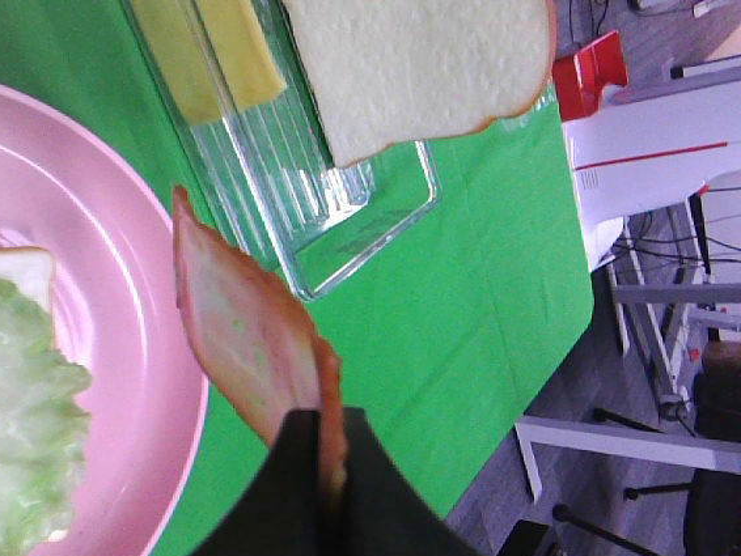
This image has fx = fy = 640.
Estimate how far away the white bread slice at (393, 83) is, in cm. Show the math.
True span ~ 12.7 cm
Edges: (310, 83), (545, 83)
Span in the image = 545 - 310 = 235 px
Distance = focal length * true span / span in the image = 640 * 12.7 / 235 = 34.6 cm
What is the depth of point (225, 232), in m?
0.325
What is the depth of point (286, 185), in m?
0.362
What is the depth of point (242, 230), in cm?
32.9
